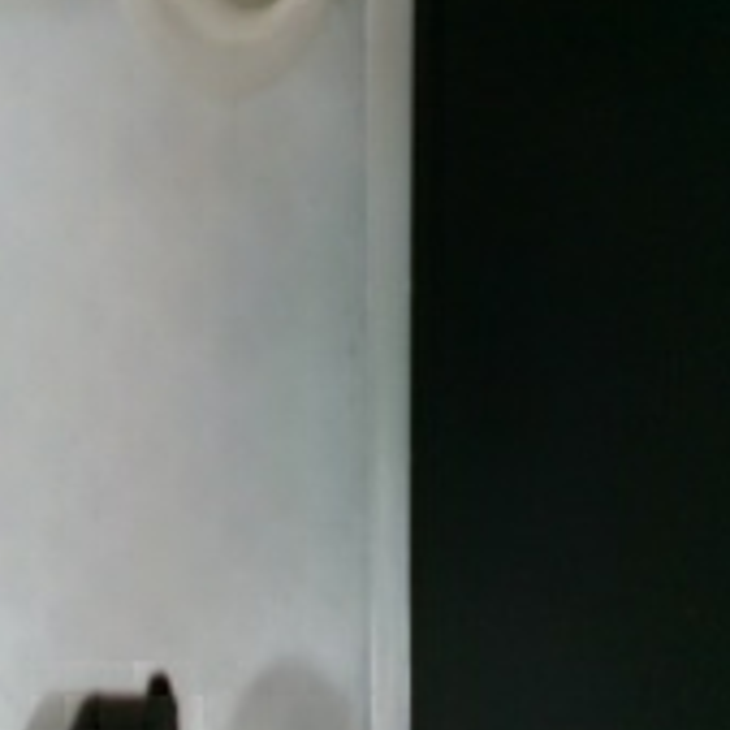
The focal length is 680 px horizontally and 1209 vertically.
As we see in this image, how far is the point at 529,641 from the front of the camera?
155 mm

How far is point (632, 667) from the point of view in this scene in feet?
0.51

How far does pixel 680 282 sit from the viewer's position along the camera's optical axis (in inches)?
5.53

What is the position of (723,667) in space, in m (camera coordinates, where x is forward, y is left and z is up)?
(0.157, -0.085, -0.040)

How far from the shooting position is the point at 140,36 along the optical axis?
127mm

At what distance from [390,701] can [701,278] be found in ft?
0.28

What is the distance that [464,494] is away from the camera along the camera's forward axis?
0.15 meters

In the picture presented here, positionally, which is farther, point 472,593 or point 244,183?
point 472,593

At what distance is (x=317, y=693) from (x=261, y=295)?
0.05 metres

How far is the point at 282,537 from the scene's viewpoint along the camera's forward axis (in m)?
0.15

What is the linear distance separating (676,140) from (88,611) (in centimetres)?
13.3

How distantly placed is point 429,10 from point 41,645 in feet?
0.36

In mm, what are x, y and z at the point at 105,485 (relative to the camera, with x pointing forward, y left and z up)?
(144, 52, -14)

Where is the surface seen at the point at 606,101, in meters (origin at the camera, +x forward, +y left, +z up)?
(0.134, -0.048, 0.030)

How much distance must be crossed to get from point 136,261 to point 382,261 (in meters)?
0.05

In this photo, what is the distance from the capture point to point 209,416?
0.14 meters

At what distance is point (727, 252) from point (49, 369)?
0.14 meters

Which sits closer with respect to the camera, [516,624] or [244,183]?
[244,183]

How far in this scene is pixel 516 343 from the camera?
14.3 centimetres

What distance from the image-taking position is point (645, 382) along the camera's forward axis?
0.14 m
